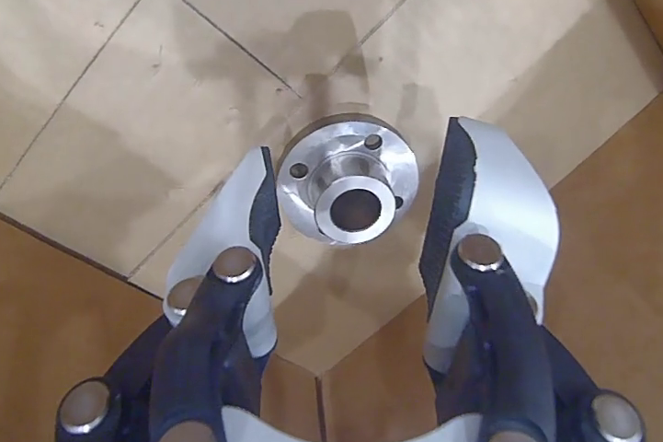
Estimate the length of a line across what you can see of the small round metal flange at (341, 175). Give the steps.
Real size: about 4.6 cm
Edge pixels: (299, 133), (390, 225)
Apparent size = sqrt((390 - 299)^2 + (225 - 133)^2) = 129 px
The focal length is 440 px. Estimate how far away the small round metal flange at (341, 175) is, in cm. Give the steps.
Depth = focal length * real size / apparent size = 440 * 4.6 / 129 = 15.7 cm
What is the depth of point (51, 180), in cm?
15.6
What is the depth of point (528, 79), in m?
0.166
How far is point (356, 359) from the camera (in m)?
0.220
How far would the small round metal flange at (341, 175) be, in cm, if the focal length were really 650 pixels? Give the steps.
Depth = focal length * real size / apparent size = 650 * 4.6 / 129 = 23.2 cm
